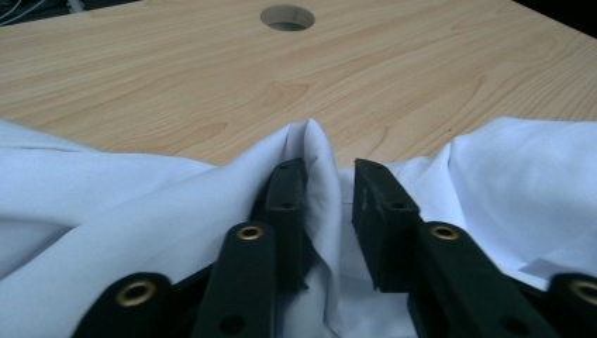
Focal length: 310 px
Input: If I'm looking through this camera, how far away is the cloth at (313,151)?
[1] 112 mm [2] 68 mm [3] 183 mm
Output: [1]
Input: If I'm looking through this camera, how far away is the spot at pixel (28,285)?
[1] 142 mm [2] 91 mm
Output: [2]
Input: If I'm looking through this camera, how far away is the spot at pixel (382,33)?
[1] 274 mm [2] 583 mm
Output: [1]
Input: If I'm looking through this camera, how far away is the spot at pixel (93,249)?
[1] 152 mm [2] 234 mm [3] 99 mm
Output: [3]
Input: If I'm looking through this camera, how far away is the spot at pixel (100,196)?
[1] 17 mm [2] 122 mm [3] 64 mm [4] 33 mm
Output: [2]
